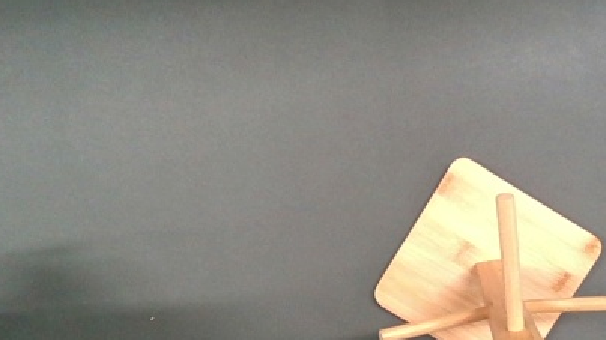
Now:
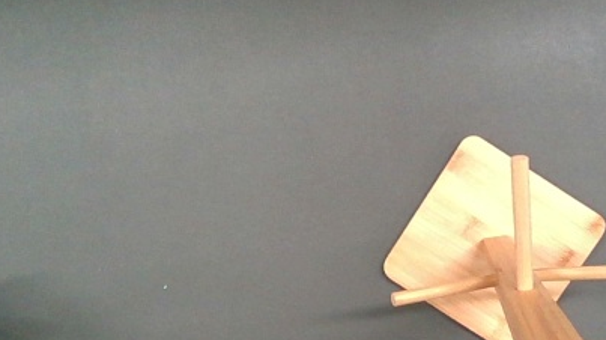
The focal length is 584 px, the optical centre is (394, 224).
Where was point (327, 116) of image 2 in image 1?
[312, 141]
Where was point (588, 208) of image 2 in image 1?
[583, 229]
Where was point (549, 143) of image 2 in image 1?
[541, 163]
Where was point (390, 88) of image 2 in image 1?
[376, 110]
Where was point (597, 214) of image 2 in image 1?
[593, 235]
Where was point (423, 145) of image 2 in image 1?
[412, 168]
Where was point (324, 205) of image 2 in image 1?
[311, 232]
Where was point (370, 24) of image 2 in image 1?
[354, 46]
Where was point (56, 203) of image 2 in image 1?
[37, 236]
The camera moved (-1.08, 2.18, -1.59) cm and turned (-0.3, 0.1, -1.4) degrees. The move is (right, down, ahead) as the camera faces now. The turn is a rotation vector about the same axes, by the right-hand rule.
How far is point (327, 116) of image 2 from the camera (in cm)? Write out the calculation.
In image 1: (312, 141)
Lens distortion: small
With the camera's turn undone = (312, 141) rotated by (0.3, -0.1, 1.4) degrees = (313, 136)
Disparity in y = 136 - 116 = 20 px
Pixels from centre = 136 - 224 = -88 px
Depth = (focal length · move down - pixels from centre · move ahead) / disparity = (584 · 2.18 - (-88) · (-1.59)) / 20 = (1273.12 - 139.92) / 20 = 1133.2 / 20 = 56.7 cm
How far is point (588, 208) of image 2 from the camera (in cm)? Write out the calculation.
In image 1: (583, 229)
Lens distortion: small
With the camera's turn undone = (583, 229) rotated by (0.3, -0.1, 1.4) degrees = (582, 231)
Disparity in y = 231 - 208 = 23 px
Pixels from centre = 231 - 224 = 7 px
Depth = (focal length · move down - pixels from centre · move ahead) / disparity = (584 · 2.18 - 7 · (-1.59)) / 23 = (1273.12 - (-11.13)) / 23 = 1284.25 / 23 = 55.8 cm
